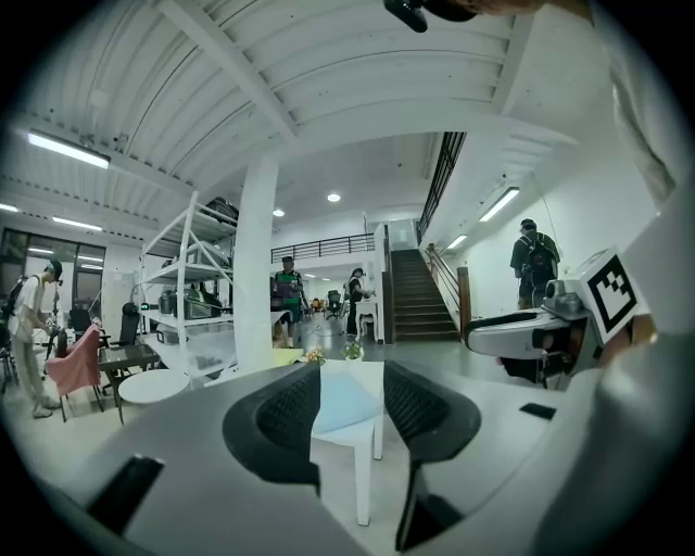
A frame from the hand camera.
Q: how far between pixel 251,279 and the folder at 349,402
(Unit: m) Just the number.
A: 1.19
Q: how far between pixel 454,189 and pixel 480,226
(Unit: m) Just the number.
A: 2.04
Q: how far between pixel 463,279 and pixel 351,175
(Unit: m) Just the number.
A: 5.76
